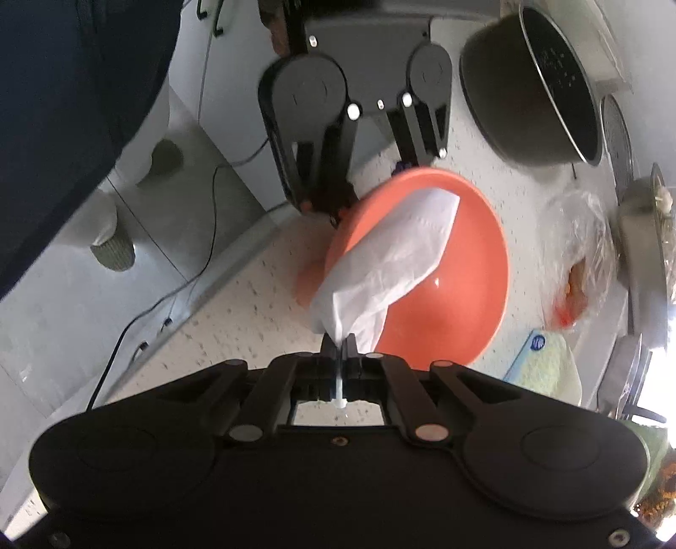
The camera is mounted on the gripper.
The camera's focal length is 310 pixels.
1. Where along the depth axis is the dark pot @ [531, 84], counting from the camera? Reply in plain English.
The camera is separated from the dark pot @ [531, 84] by 0.214 meters.
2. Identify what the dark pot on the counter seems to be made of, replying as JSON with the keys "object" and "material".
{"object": "dark pot", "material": "metal"}
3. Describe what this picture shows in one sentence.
A black gripper holds a white, tissue-like sheet over an orange bowl on a speckled countertop, while a second black gripper is at the bowl's rim and a dark pot and other kitchen items sit nearby.
4. At what distance from the camera does the white tissue @ [393, 258] appear? Reply in plain English.
From where the picture was taken, the white tissue @ [393, 258] is about 0.130 meters away.
